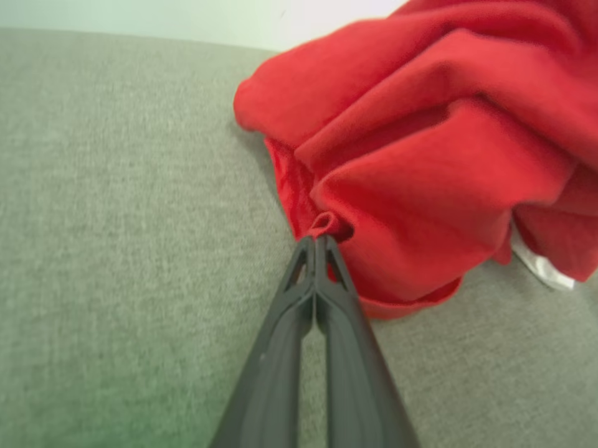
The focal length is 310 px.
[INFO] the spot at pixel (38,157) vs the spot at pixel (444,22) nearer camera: spot at pixel (444,22)
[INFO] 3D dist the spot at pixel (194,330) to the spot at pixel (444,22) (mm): 126
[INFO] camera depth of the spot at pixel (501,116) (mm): 82
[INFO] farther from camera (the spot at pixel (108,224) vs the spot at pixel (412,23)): spot at pixel (108,224)
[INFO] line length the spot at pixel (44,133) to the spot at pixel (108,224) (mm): 65
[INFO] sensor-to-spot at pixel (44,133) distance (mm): 139
